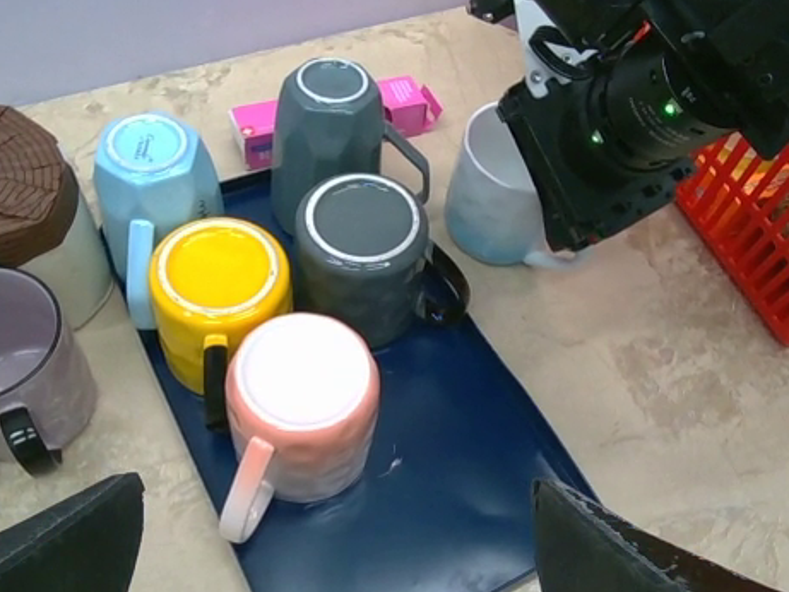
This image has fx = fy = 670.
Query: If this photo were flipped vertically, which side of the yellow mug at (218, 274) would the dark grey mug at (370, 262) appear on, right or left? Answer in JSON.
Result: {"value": "right"}
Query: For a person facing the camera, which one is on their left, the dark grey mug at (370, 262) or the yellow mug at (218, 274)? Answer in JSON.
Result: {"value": "the dark grey mug"}
